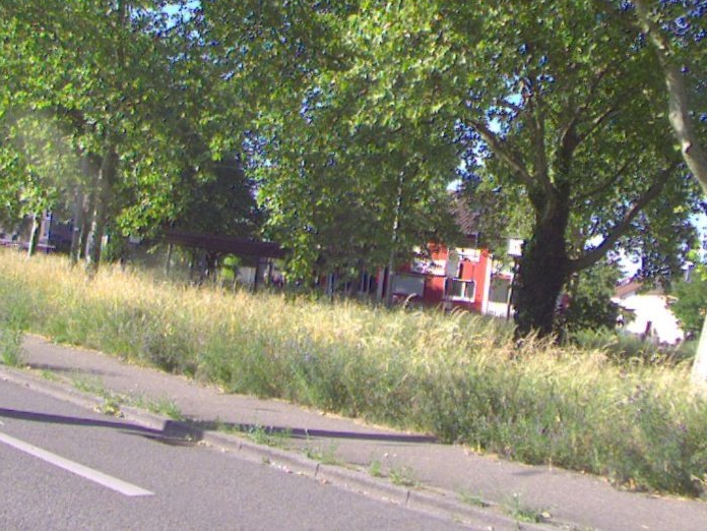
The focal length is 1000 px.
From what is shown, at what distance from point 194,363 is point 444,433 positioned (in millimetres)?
4097

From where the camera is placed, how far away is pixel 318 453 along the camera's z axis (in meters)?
9.37

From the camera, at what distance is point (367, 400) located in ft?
38.1

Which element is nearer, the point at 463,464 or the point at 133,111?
the point at 463,464

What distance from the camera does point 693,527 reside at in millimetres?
8049

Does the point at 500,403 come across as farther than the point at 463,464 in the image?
Yes

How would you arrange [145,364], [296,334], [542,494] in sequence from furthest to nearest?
1. [145,364]
2. [296,334]
3. [542,494]

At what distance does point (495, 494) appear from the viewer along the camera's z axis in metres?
8.22

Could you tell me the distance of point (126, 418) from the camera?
10.7m

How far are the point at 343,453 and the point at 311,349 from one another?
94.2 inches

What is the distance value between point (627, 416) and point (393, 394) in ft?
8.27

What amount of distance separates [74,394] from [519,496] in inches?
236

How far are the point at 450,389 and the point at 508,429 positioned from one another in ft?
3.60

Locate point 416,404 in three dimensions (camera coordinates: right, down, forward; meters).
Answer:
(0.69, 1.51, 11.39)

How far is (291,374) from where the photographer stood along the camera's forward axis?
1260 cm

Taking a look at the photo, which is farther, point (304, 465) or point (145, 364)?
point (145, 364)

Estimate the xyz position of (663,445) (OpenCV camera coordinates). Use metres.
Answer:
(2.81, 1.58, 9.35)

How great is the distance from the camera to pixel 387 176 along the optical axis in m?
29.9

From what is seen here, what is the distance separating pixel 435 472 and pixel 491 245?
4865 centimetres

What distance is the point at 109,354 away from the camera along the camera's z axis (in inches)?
597

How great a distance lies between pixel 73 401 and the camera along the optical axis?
449 inches

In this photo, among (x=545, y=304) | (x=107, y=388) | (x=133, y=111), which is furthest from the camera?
(x=545, y=304)

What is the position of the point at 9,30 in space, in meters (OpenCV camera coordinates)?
(-6.81, -4.47, 19.42)
